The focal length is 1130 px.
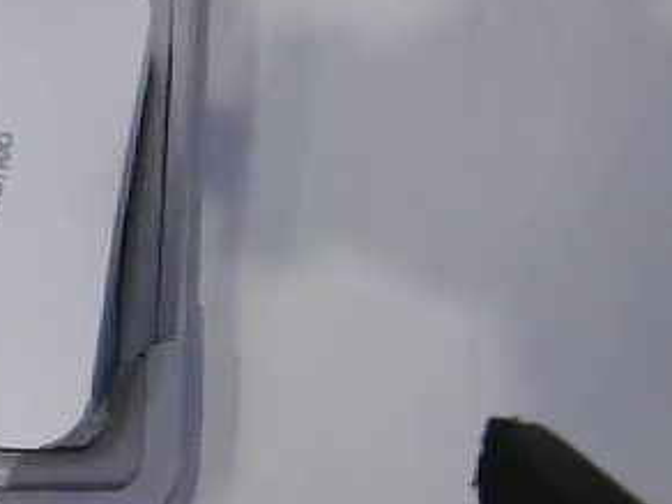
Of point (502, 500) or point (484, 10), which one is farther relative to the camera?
point (484, 10)

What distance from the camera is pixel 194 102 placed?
32.9 centimetres

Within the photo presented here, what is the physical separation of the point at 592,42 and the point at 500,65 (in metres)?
0.028

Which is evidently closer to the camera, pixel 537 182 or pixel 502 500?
pixel 502 500

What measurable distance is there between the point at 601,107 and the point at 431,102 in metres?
0.048

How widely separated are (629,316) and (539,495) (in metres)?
0.225

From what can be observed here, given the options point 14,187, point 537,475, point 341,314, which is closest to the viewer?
point 537,475

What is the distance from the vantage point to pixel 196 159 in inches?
12.79

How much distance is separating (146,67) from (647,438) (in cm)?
16.4

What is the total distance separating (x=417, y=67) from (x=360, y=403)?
102 millimetres

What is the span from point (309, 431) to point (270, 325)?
0.101 feet

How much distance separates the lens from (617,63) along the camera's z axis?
343mm

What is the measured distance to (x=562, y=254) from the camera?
32.3 cm

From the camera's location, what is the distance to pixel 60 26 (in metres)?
0.292

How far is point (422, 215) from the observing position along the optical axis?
1.064ft

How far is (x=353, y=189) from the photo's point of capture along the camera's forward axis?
0.325 m

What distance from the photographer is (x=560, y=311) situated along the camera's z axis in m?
0.318

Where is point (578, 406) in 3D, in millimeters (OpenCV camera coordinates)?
(64, 41, 311)

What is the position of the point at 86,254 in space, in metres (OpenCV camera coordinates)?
(-0.061, 0.001, 0.270)

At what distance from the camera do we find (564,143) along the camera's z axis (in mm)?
334

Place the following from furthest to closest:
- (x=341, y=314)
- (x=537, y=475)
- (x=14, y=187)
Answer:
1. (x=341, y=314)
2. (x=14, y=187)
3. (x=537, y=475)

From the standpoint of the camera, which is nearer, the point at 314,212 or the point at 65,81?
the point at 65,81

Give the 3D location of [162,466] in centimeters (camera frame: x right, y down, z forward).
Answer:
(-4.3, 5.4, 28.0)
